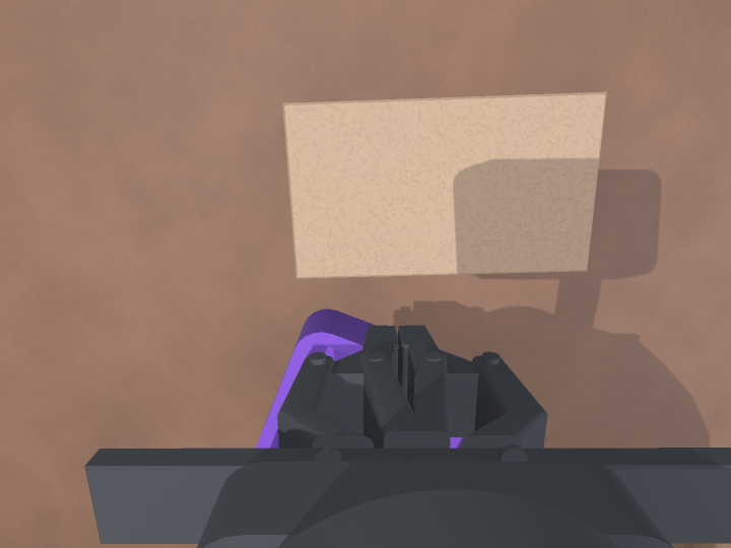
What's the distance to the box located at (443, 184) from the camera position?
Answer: 161 millimetres.
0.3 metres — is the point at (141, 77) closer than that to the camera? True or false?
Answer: True.
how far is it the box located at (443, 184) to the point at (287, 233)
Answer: 76 millimetres.
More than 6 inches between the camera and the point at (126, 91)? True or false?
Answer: True.
